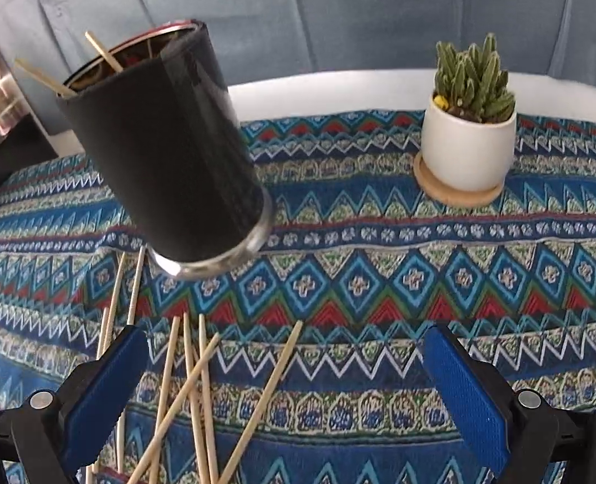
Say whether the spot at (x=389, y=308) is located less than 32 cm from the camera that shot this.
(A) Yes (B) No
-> A
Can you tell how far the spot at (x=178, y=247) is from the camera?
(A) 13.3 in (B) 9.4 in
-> B
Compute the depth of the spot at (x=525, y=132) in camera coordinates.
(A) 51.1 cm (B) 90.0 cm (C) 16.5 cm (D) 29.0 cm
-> D
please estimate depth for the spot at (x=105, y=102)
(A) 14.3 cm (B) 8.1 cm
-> A
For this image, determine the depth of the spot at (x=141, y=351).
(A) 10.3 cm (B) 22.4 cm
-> A
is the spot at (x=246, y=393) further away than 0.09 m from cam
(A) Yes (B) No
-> A
